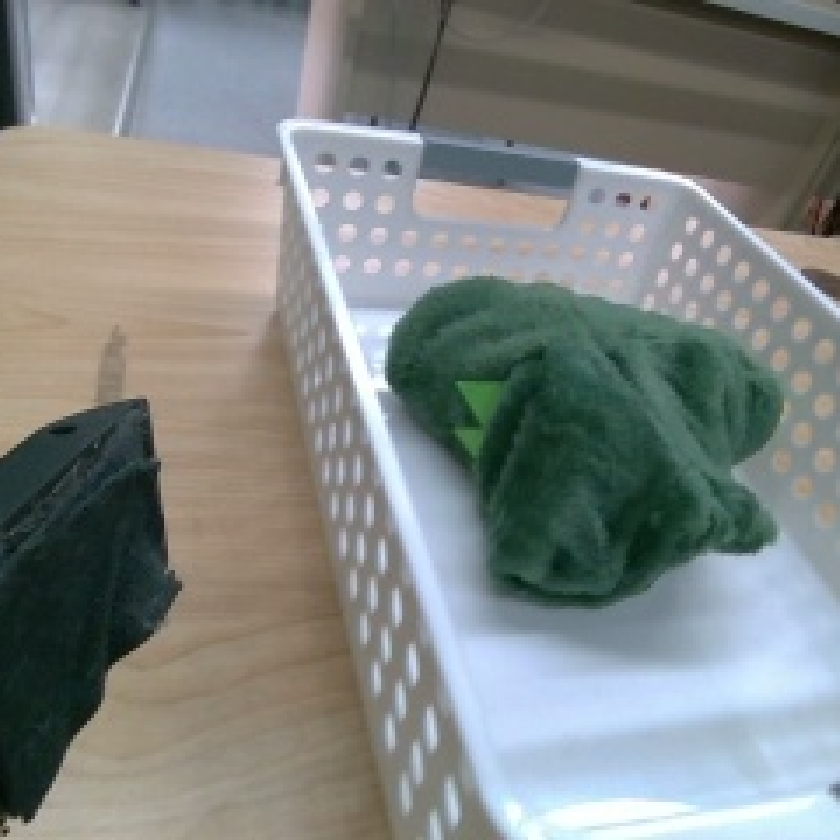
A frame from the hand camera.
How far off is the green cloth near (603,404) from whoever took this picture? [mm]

Maybe 238 millimetres.

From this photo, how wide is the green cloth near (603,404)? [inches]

4.8 inches, roughly.

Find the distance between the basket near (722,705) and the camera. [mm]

It's about 242 millimetres away.

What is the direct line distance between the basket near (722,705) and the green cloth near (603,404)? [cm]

roughly 10.4 centimetres

